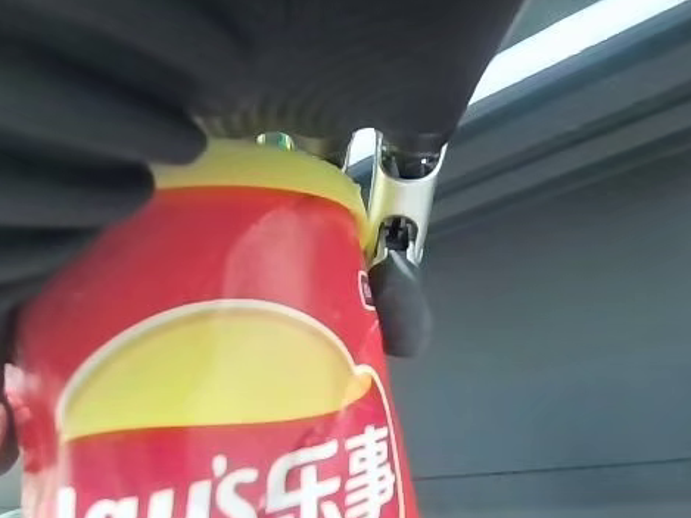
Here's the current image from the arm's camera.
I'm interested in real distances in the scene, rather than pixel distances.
Query: How far is point 187,499 to point 525,231?
Result: 472 millimetres.
Query: Could you tell me how far apart point 377,362 and point 545,409 really are?
Result: 457 millimetres.
Query: Depth reading at point 525,231?
Result: 483 millimetres.
Query: Is point 509,481 nearer the camera than point 255,249, or is it the reverse?
Result: Point 255,249.
